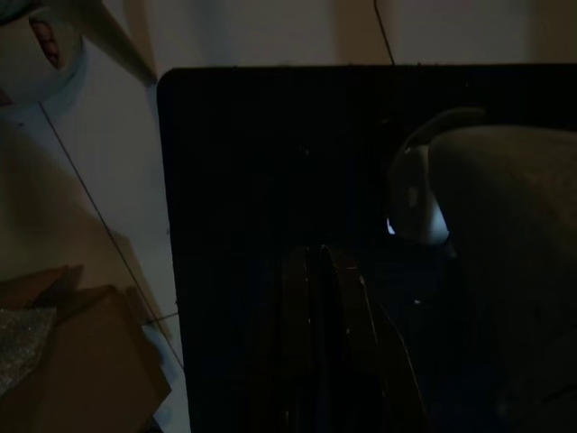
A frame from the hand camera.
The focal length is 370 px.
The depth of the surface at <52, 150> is 0.586 meters.
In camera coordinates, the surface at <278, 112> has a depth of 0.528 meters.
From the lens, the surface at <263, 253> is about 0.576 meters away.
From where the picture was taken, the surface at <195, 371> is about 0.640 meters away.
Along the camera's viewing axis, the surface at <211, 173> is 0.556 meters out.
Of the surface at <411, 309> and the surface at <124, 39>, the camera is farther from the surface at <411, 309>.
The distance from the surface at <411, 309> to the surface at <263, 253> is 0.246 meters.
